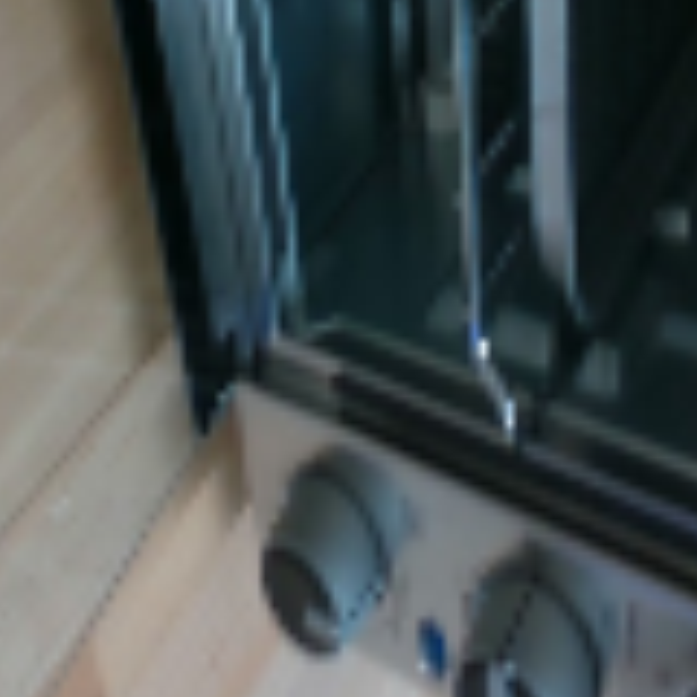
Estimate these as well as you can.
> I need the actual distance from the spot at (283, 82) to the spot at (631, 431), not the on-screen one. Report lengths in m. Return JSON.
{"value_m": 0.119}
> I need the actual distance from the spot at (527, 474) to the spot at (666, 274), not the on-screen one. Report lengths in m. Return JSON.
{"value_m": 0.062}
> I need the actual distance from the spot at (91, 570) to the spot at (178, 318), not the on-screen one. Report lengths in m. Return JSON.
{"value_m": 0.060}
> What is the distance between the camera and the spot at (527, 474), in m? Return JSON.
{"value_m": 0.270}
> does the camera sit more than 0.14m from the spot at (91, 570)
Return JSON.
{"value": true}
